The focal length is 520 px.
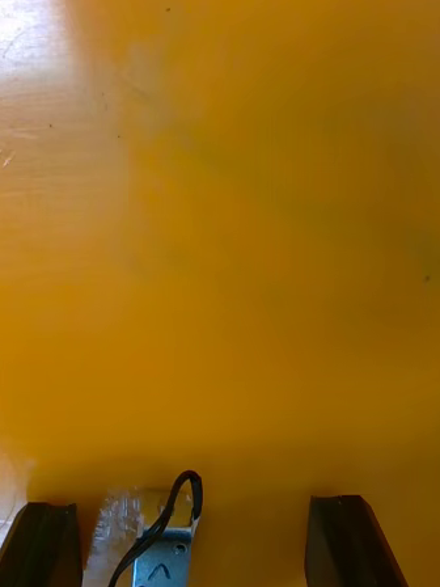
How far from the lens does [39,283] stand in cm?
8.6

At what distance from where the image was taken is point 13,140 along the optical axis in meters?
0.079

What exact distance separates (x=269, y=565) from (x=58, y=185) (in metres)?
0.086

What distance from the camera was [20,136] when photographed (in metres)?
0.079

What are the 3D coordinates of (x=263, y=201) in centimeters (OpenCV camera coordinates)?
(0.7, -1.6, 8.7)

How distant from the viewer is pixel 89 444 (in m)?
0.096

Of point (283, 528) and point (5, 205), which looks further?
point (283, 528)

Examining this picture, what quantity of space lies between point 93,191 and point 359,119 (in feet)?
0.149

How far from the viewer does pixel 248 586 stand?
0.109 m

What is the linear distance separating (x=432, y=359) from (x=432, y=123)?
4.3 cm

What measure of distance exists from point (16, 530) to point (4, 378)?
1.06 inches

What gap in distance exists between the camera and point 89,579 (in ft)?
0.342

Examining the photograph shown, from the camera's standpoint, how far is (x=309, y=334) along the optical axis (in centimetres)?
9.5

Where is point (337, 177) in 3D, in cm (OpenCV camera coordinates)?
(2.0, -2.0, 8.7)

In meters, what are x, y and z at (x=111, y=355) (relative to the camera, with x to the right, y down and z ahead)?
(-0.019, 0.011, 0.091)

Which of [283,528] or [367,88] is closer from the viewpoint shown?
[367,88]

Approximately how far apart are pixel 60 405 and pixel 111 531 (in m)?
0.029

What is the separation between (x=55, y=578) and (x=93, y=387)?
0.104 feet

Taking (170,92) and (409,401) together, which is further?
(409,401)

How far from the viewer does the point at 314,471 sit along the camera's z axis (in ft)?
0.337

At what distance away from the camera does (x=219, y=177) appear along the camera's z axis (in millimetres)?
85
